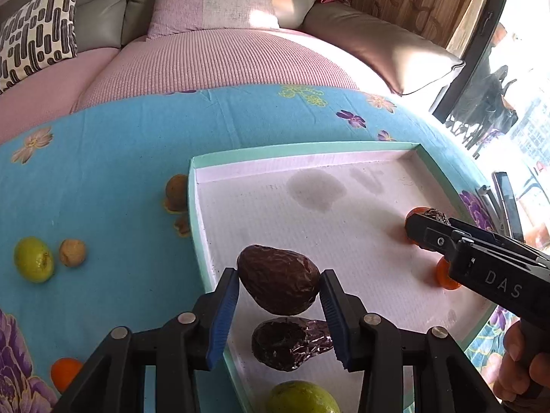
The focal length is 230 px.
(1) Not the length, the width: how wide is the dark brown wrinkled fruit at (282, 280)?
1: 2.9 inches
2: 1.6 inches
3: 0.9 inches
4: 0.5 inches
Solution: 2
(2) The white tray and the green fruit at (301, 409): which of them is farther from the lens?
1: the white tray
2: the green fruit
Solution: 1
